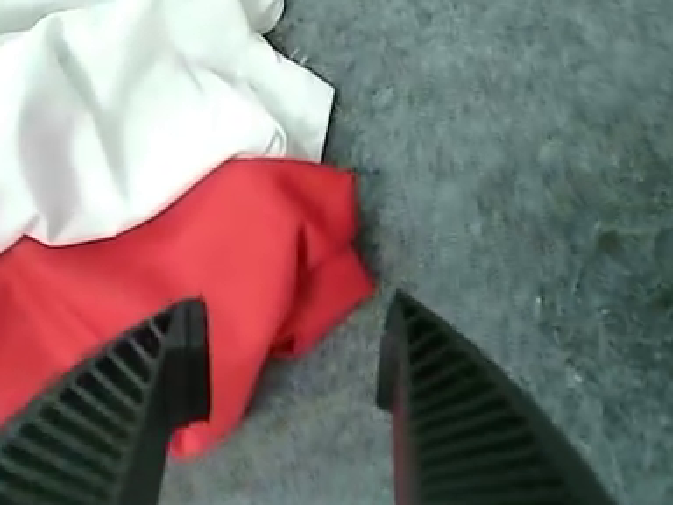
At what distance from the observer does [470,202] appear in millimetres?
311

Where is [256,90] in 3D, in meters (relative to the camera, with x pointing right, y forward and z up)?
(-0.033, 0.324, 0.067)

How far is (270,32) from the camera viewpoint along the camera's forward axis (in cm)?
34.0

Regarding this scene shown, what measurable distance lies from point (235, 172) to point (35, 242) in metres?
0.078

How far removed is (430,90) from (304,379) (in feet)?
0.416

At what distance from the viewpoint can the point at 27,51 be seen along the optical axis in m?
0.275

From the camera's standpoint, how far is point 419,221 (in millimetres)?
312

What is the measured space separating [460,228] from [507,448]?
21.4 cm

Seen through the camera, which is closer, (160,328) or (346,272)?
(160,328)

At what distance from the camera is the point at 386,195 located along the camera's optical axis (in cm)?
31.6

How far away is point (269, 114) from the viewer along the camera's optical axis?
0.299m

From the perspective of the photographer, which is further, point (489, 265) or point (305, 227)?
point (489, 265)

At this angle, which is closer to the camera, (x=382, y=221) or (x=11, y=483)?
(x=11, y=483)

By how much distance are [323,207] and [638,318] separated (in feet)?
0.382

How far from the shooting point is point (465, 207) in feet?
1.020

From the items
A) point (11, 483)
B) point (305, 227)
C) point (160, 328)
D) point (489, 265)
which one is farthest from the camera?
point (489, 265)

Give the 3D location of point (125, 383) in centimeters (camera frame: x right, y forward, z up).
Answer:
(-3.0, 11.1, -1.8)

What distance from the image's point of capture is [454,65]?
0.326 m

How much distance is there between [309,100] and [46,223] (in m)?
0.117

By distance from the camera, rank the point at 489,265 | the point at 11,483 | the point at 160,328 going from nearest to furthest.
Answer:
the point at 11,483, the point at 160,328, the point at 489,265

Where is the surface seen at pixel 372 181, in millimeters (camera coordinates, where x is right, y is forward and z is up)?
(14, 319, 28)

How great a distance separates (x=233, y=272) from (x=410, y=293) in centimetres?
7.2

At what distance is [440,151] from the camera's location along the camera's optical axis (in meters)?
0.318
